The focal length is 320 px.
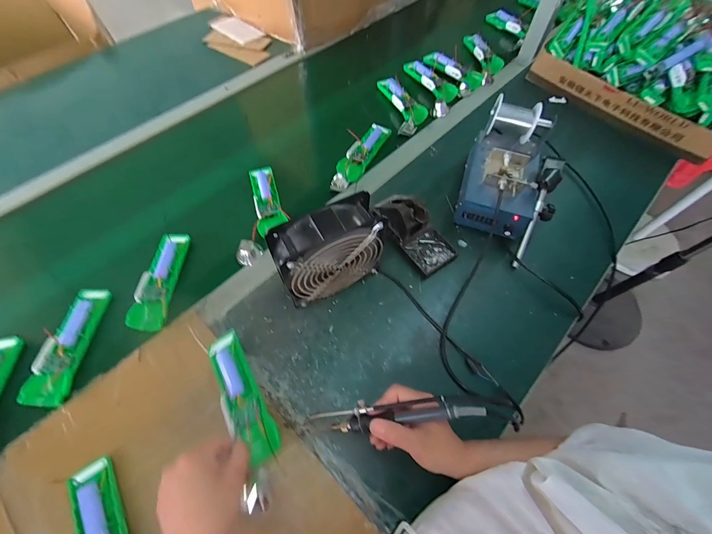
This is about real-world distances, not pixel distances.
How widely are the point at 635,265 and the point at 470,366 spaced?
0.815 meters

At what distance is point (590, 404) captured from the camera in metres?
0.916

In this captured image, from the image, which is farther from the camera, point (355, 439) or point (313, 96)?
point (313, 96)

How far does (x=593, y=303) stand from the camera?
34.64 inches

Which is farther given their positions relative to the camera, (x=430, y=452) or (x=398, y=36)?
(x=398, y=36)

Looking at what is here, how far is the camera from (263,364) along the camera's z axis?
438 millimetres

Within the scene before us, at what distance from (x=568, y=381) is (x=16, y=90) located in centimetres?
159.7

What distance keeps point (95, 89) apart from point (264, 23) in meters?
0.461

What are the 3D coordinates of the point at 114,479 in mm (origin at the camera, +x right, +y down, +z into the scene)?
(-267, 235, 350)

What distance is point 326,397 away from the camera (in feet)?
1.375

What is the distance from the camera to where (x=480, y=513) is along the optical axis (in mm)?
263

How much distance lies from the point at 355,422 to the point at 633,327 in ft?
2.959

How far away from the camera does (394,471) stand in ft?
1.218

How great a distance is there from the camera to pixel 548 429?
0.885 meters

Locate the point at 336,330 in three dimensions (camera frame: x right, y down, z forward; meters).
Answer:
(-0.029, 0.093, 0.464)

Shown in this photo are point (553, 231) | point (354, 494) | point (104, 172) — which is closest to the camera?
point (354, 494)

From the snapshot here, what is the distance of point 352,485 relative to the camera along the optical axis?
0.367 metres

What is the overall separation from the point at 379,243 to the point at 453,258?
0.146 metres

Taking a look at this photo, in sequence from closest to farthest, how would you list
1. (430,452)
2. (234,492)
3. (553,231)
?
1. (234,492)
2. (430,452)
3. (553,231)

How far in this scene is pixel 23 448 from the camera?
0.371m

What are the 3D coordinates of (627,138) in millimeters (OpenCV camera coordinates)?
(448, -213, 524)

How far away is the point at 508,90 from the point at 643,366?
0.824 metres

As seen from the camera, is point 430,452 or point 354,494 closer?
point 430,452
